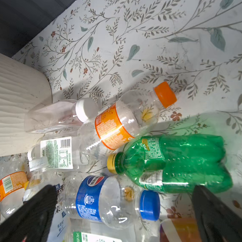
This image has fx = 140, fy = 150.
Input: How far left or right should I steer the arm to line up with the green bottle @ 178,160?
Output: Right: 0.061 meters
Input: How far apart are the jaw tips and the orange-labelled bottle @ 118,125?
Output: 0.109 meters
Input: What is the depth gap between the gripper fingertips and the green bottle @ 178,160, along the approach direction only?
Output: 0.066 meters
